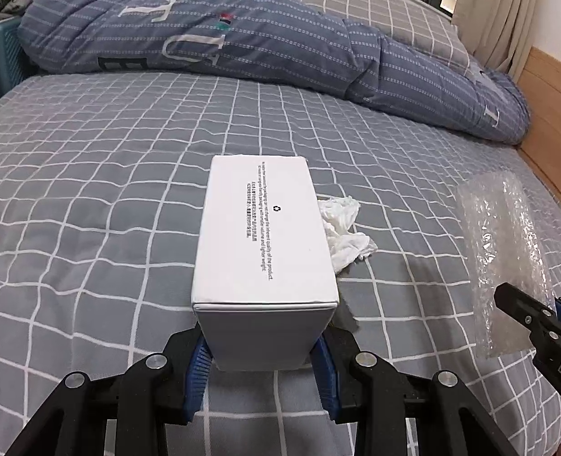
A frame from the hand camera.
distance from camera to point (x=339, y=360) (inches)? 3.1 in.
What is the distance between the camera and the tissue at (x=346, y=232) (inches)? 9.3 in.
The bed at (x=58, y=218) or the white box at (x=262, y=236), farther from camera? The bed.
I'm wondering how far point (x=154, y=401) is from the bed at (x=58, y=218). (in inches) 9.5 in.
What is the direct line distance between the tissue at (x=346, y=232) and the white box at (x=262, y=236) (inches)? 6.5 in.
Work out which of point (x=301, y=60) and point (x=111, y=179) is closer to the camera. Point (x=111, y=179).
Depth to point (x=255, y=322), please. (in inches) 3.0 in.
